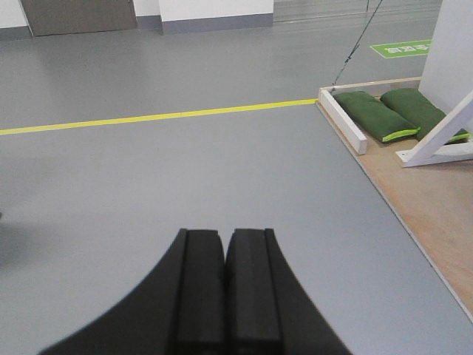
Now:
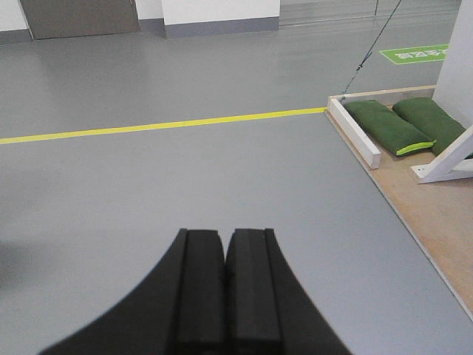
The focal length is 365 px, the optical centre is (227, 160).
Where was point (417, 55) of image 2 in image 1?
[405, 49]
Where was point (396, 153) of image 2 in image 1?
[382, 140]
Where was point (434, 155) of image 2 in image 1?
[418, 141]
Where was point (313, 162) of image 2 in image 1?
[304, 149]
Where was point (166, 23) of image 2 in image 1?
[163, 19]
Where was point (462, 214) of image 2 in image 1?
[442, 195]
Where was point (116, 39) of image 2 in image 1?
[114, 36]
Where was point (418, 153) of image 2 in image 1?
[403, 140]
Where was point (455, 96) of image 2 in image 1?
[439, 86]
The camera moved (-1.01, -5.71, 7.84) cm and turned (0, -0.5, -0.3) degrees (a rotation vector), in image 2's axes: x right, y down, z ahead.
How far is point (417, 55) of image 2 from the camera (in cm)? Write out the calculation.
Same point in image 1: (405, 49)
Lens distortion: small
Without the rotation = (405, 49) rotated by (0, 0.5, 0.3) degrees = (410, 49)
Shift in x = 410 - 417 = -7 px, too small to triangulate
Depth by eye ≈ 255.2 cm
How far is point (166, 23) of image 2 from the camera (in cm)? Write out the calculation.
Same point in image 1: (163, 19)
Lens distortion: small
Without the rotation = (163, 19) rotated by (0, 0.5, 0.3) degrees = (167, 19)
Shift in y = 19 - 23 = -4 px, too small to triangulate
Depth by eye ≈ 309.5 cm
